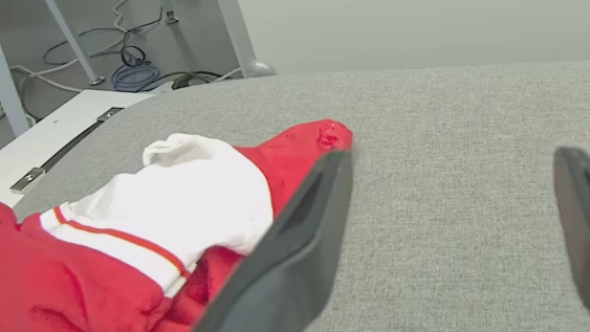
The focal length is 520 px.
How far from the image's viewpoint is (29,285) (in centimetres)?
23.6

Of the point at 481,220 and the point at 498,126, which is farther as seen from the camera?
the point at 498,126

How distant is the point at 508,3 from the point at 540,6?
41 millimetres

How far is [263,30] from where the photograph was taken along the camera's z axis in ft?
2.482

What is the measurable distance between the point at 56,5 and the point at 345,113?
1.147 metres

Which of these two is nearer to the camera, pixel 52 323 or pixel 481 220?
pixel 52 323

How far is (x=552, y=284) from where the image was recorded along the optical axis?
0.239 meters

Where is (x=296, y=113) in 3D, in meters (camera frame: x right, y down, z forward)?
(0.001, -0.043, 0.429)

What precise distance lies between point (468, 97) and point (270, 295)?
345 mm

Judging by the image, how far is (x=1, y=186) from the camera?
0.823 metres

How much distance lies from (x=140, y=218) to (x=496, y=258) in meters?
0.179

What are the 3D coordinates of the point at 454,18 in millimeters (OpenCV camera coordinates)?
(208, -198, 647)

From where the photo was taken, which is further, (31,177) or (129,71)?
(129,71)

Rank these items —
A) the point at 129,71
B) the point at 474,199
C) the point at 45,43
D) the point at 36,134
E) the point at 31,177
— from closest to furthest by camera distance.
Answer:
the point at 474,199
the point at 31,177
the point at 36,134
the point at 129,71
the point at 45,43

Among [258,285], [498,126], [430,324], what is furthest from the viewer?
[498,126]

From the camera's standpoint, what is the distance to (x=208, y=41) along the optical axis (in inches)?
61.85

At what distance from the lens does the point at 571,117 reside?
0.332 metres

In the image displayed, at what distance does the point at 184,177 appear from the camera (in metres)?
0.300

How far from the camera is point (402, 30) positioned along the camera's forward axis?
68.4 centimetres

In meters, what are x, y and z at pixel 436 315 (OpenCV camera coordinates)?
(0.069, 0.074, 0.249)

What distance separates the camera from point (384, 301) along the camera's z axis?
26.4cm

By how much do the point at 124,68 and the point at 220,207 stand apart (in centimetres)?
129.3

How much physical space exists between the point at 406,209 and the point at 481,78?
18.0cm
